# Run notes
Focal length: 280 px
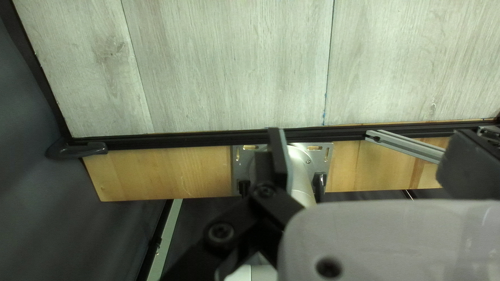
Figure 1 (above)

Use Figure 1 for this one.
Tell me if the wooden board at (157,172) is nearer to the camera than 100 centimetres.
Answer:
Yes.
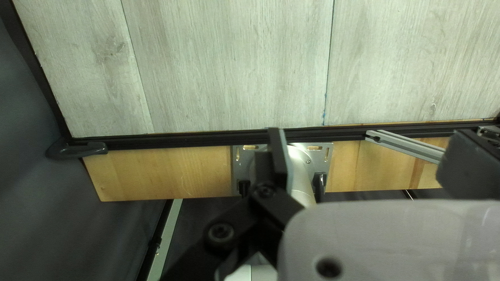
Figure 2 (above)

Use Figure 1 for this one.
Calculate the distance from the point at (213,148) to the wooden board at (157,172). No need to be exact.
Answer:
13 centimetres.
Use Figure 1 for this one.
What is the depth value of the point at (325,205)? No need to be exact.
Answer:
8 centimetres.
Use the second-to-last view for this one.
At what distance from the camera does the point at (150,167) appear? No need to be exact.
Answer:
56 centimetres.
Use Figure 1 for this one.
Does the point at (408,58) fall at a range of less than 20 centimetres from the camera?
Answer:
No.
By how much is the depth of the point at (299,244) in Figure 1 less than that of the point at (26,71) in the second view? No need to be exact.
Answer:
40 centimetres.
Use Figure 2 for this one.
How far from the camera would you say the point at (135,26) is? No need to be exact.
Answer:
43 centimetres.
